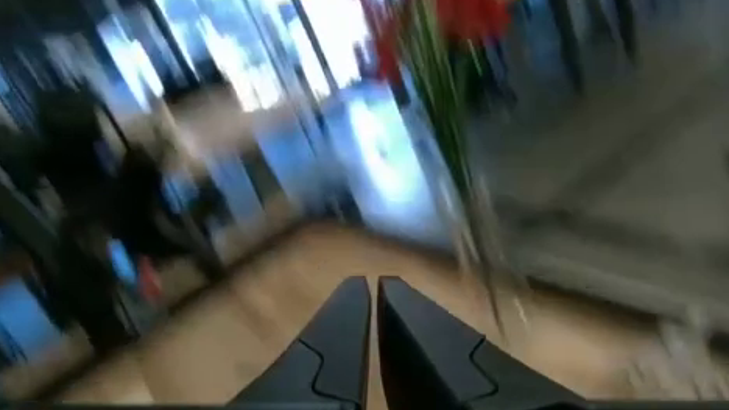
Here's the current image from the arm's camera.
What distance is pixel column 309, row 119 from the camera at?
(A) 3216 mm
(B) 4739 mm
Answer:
A
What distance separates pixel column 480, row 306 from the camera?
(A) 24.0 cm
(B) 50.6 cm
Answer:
B
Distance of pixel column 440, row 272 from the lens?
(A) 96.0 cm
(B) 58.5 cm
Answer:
B
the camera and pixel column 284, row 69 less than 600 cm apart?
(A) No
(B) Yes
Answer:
B
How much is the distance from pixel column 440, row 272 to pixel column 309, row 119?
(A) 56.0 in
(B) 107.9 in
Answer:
B
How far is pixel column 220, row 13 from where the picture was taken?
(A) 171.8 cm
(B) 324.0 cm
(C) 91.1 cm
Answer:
B
